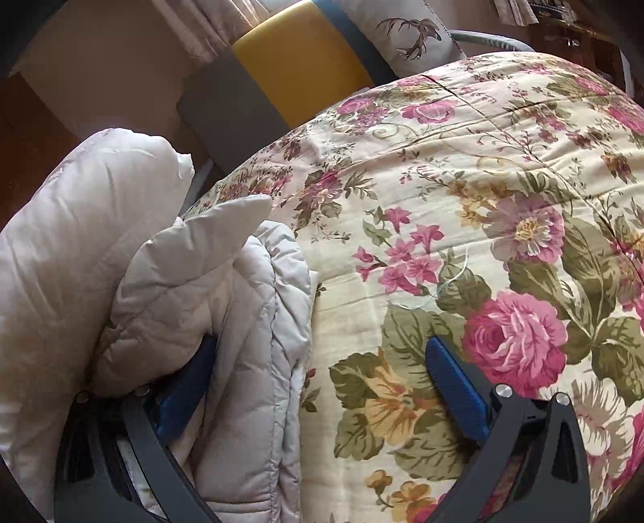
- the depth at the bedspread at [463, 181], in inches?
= 5.8
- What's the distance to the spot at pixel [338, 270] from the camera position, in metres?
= 0.167
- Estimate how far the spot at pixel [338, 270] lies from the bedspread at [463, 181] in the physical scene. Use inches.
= 4.4
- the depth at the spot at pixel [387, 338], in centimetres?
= 12.1
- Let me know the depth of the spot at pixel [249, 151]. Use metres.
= 0.931
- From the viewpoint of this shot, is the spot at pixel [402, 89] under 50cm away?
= Yes.
